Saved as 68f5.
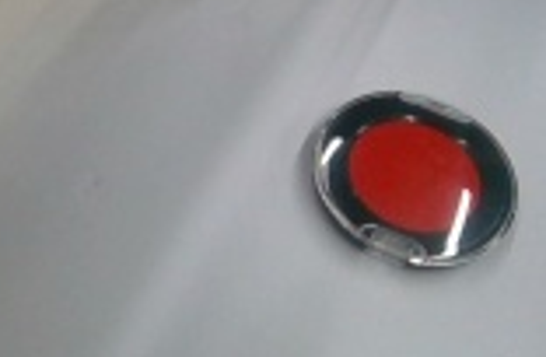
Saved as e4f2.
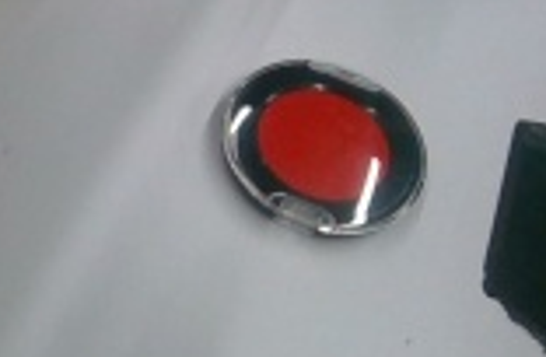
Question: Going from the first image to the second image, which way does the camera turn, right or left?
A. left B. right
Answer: B

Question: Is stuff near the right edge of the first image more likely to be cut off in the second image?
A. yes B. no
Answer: B

